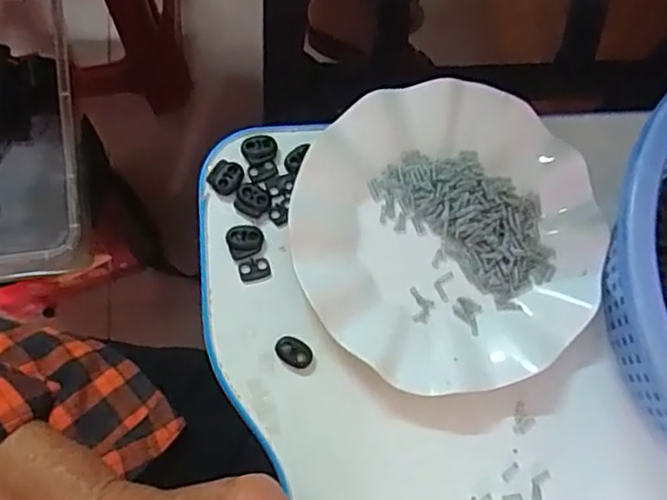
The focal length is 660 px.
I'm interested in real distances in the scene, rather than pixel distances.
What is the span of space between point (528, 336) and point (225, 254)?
182 mm

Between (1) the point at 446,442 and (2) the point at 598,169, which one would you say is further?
(2) the point at 598,169

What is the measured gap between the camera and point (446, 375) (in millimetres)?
360

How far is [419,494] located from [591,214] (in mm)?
194

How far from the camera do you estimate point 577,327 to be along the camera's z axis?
37.9 cm

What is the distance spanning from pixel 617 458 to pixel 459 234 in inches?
6.16

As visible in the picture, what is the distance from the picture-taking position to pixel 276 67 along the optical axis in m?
0.515

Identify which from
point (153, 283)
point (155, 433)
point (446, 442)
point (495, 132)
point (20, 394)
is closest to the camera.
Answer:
point (20, 394)

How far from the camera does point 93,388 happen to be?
0.472 m

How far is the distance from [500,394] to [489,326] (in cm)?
4.0

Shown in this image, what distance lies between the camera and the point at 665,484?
1.230 ft

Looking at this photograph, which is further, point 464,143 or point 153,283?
point 153,283

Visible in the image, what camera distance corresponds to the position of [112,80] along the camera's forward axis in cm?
99.6

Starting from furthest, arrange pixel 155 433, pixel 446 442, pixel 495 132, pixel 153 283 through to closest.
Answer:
pixel 153 283
pixel 155 433
pixel 495 132
pixel 446 442

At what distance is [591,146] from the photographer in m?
0.442

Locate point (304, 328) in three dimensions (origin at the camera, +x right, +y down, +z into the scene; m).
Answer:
(-0.016, 0.045, 0.380)

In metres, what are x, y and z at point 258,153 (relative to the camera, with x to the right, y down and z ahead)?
(-0.046, -0.059, 0.407)

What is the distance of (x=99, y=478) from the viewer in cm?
31.1

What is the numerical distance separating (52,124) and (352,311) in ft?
1.671

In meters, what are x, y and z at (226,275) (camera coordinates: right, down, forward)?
(-0.062, 0.015, 0.387)

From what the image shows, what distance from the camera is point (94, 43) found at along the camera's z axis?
1132 mm

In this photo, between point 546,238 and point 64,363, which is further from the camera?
point 64,363

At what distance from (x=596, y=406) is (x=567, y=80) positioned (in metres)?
0.336
